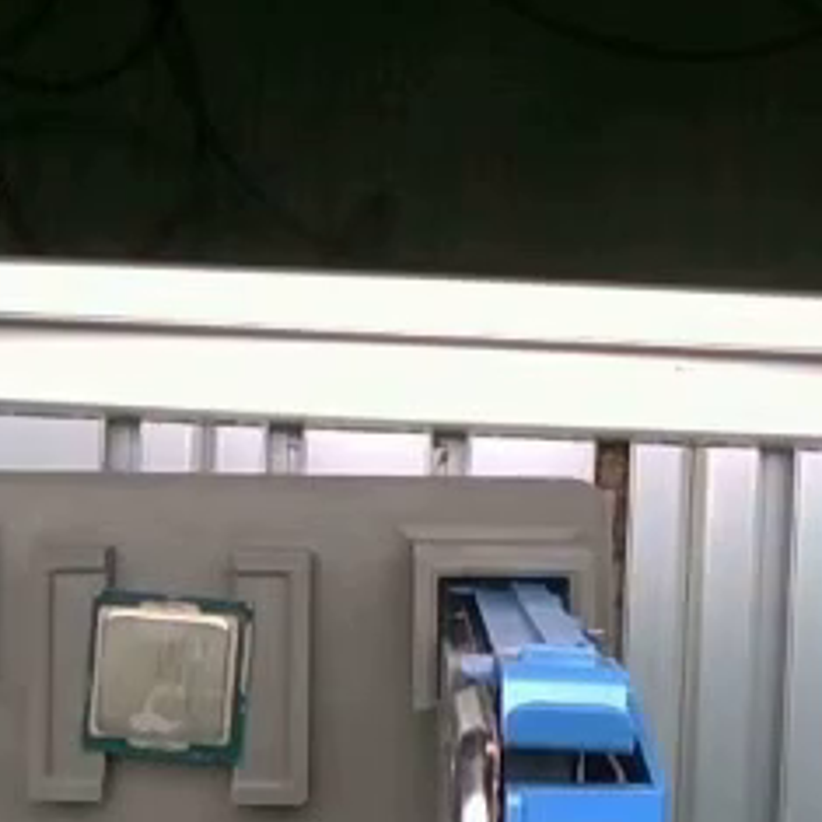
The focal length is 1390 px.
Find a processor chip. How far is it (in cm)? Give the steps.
Location: (169, 676)
Edge pixels: (161, 758), (174, 601)
Span in the image = sqrt((174 - 161)^2 + (758 - 601)^2) = 158 px
Actual span: about 3.6 cm
Distance from the camera = focal length * actual span / span in the image = 1390 * 3.6 / 158 = 31.7 cm
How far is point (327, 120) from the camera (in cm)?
116.1
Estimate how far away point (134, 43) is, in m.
1.165
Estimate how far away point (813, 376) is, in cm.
33.7
